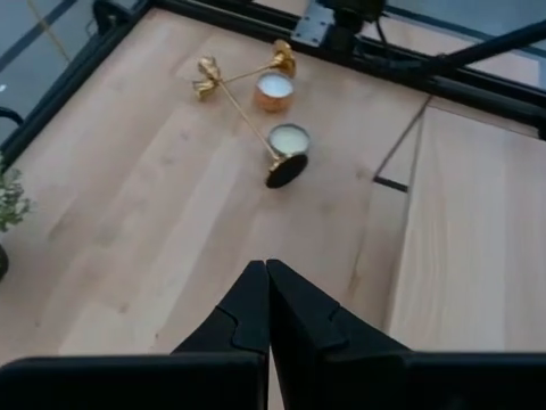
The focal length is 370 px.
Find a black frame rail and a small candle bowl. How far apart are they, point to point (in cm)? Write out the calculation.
Black frame rail: at (437, 74), depth ≈ 61.5 cm
Small candle bowl: at (273, 90), depth ≈ 57.6 cm
Difference across the image ≈ 28.5 cm
Depth difference = 61.5 - 57.6 = 3.9 cm
Total distance = sqrt(difference across the image^2 + depth difference^2) = sqrt(28.5^2 + 3.9^2) = 28.8 cm
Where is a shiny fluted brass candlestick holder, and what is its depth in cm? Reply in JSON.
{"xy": [288, 165], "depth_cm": 48.9}
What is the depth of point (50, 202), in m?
0.494
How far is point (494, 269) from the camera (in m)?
0.322
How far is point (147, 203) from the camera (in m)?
0.502
